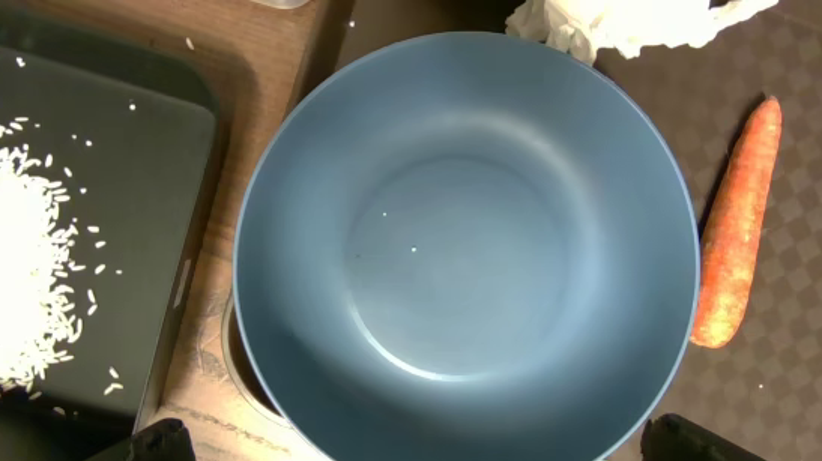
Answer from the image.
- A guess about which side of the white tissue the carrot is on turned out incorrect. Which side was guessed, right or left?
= left
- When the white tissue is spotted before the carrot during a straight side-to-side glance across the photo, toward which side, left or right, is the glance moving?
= right
